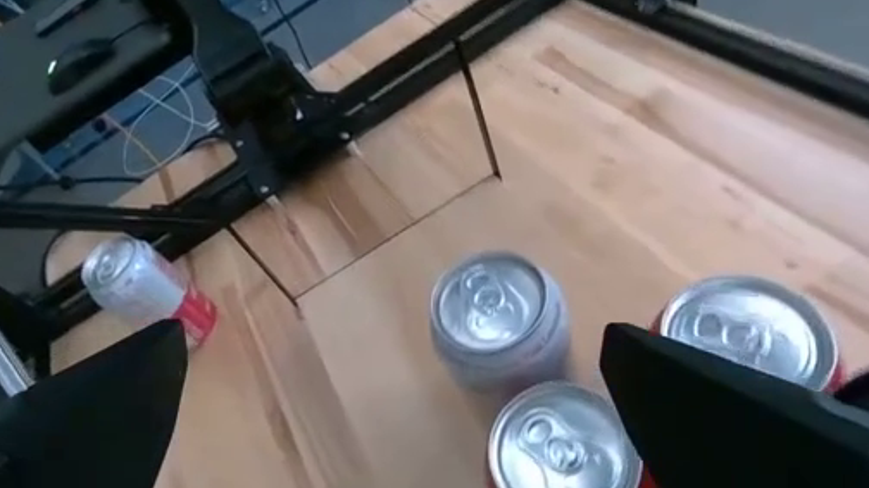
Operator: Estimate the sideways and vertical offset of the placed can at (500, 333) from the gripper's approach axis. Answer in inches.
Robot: right by 2.1, then down by 2.7
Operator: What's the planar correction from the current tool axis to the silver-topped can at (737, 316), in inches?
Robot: right by 5.3, then down by 1.7
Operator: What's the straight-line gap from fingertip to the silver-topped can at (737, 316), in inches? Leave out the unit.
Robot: 6.7
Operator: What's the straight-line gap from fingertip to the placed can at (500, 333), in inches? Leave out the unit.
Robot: 6.1
